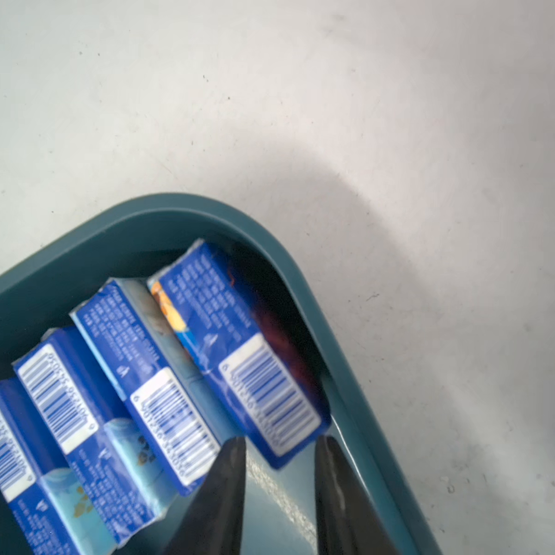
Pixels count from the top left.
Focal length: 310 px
For alignment with the end pack located at x=255, y=366, how should the TCP move across and up or down in its own frame?
-> left: 0.9 cm, up: 1.6 cm
If the hand keeps moving straight where it points, how far until the fingertips are level with the end pack located at x=255, y=366?
-> 1.9 cm
